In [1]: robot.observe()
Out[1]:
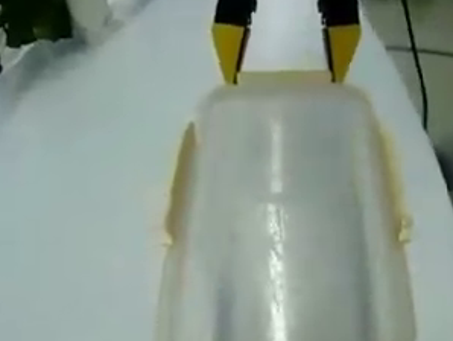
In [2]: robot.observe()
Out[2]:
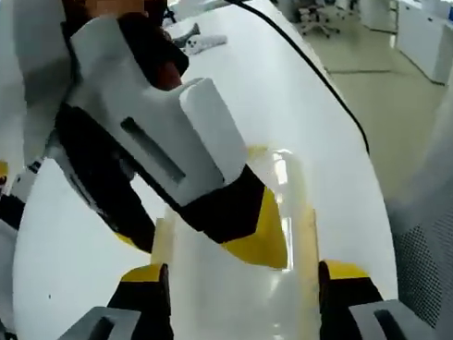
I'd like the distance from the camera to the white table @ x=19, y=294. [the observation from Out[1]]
The depth is 26.7 cm.
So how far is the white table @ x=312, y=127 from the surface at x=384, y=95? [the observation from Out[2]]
It's about 164.2 cm.
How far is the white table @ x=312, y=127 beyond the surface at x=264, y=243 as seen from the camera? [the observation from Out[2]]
The white table @ x=312, y=127 is farther by 17.1 cm.
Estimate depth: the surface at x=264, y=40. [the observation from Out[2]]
About 46.4 cm from the camera.
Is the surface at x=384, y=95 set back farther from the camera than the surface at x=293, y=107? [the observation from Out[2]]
yes
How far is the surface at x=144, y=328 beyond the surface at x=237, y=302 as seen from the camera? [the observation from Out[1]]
4.5 cm more distance.
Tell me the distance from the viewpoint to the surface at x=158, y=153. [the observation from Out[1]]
Its depth is about 33.8 cm.
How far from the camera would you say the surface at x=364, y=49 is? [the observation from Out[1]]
About 41.1 cm from the camera.
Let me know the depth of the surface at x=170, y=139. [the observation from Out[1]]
Depth: 34.7 cm.
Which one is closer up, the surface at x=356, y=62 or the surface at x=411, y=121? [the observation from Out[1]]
Should be the surface at x=411, y=121.
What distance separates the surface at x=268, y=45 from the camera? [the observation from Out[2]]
43.3 cm from the camera.
